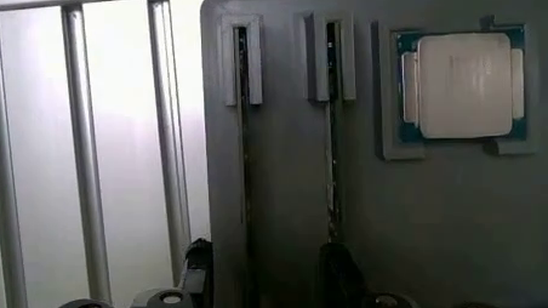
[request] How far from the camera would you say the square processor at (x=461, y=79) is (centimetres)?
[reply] Looking through the camera, the square processor at (x=461, y=79) is about 19.0 cm away.
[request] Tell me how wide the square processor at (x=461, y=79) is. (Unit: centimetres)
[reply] Edge to edge, the square processor at (x=461, y=79) spans 5.0 cm.
